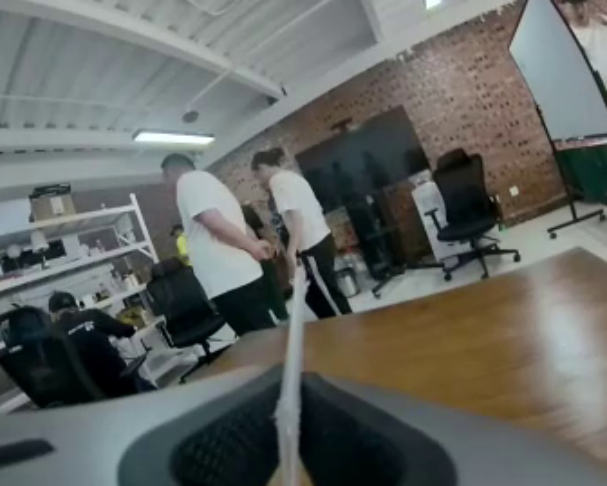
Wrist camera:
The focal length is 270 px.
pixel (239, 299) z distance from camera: 1.3 m
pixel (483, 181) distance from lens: 2.2 m
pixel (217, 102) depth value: 3.3 m
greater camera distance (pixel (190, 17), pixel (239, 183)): Pixel (239, 183)
